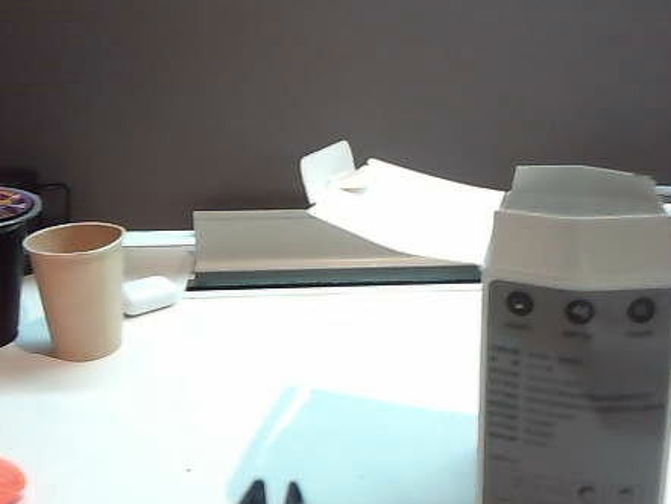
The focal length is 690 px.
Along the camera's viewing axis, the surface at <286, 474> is 41.9 cm out.
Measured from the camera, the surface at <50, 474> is 41.8 cm away.
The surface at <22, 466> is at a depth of 42.4 cm.
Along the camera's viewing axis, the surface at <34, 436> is 45.3 cm out.
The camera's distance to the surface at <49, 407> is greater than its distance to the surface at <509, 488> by 16.9 cm.
